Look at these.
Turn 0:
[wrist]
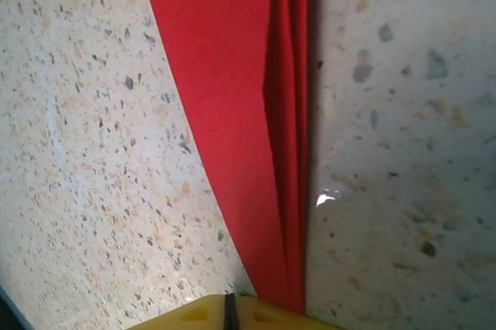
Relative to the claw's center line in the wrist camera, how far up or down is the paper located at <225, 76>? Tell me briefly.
Roughly 5.6 centimetres up.
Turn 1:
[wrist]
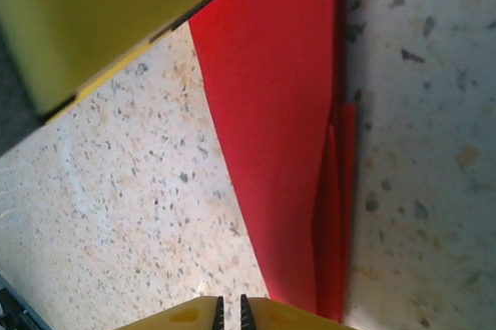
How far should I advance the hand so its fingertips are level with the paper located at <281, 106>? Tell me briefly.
0.9 centimetres ahead.
